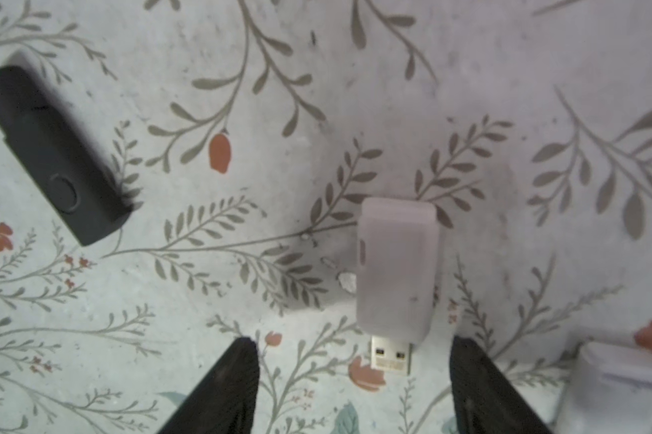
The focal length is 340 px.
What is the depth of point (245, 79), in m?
0.090
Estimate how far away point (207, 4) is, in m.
0.086
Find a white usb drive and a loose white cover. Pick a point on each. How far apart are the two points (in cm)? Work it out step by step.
White usb drive: pixel (396, 269), depth ≈ 8.8 cm
Loose white cover: pixel (613, 388), depth ≈ 8.4 cm
Gap in the image plane ≈ 6.0 cm
Depth gap = 8.8 - 8.4 = 0.4 cm
Distance = √(gap in the image plane² + depth gap²) = √(6.0² + 0.4²) = 6.0 cm
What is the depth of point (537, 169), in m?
0.081
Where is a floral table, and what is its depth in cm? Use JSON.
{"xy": [449, 32], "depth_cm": 7.7}
